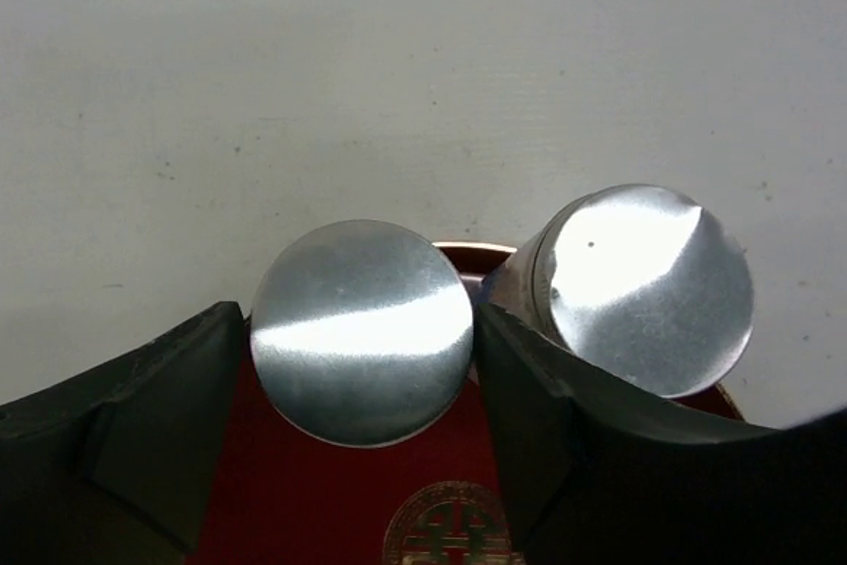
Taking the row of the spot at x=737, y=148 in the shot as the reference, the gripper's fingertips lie below it.
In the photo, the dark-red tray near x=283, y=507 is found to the left of the gripper.
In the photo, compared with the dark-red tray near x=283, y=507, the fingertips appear higher.
